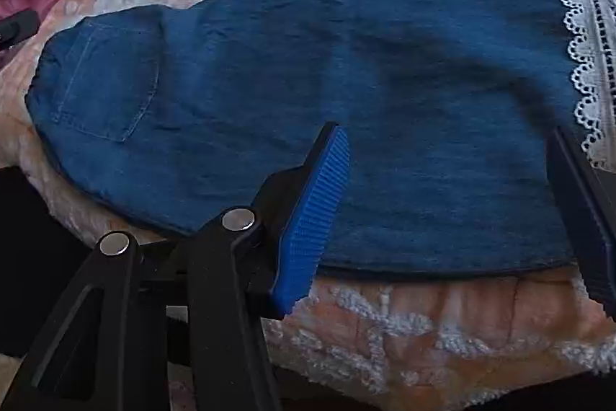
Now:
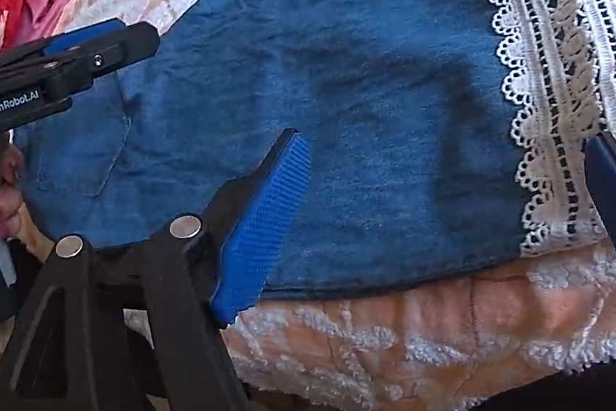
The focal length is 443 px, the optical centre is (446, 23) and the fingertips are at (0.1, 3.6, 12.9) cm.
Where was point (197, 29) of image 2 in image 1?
out of view
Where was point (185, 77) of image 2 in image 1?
[241, 42]
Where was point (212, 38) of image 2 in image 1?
[274, 9]
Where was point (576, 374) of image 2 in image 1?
[600, 375]
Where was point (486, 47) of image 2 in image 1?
[561, 71]
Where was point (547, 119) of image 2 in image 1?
[614, 146]
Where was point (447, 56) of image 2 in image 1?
[522, 71]
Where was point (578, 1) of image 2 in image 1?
out of view
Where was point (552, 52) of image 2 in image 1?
out of view
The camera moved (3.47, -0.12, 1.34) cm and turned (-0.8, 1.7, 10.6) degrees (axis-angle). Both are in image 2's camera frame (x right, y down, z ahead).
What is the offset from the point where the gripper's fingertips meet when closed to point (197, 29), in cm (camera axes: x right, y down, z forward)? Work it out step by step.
In image 1: out of view, so can't triangulate
Estimated depth ≈ 29.3 cm
Right of the camera ≈ -18.6 cm
Down from the camera ≈ 0.5 cm
Offset = (right, down, depth) − fingertips = (-18.6, 0.5, 29.3) − (0.1, 3.6, 12.9) = (-18.7, -3.1, 16.4) cm
If I closed now, would that point be between the fingertips? no
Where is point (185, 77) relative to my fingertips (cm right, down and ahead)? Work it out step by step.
In image 1: (241, 42)
Lens distortion: too large to triangulate
Estimated depth ≈ 26.8 cm
Right of the camera ≈ -18.2 cm
Down from the camera ≈ 3.7 cm
Offset = (right, down, depth) − fingertips = (-18.2, 3.7, 26.8) − (0.1, 3.6, 12.9) = (-18.3, 0.1, 13.9) cm
If I closed now, would that point be between the fingertips? no
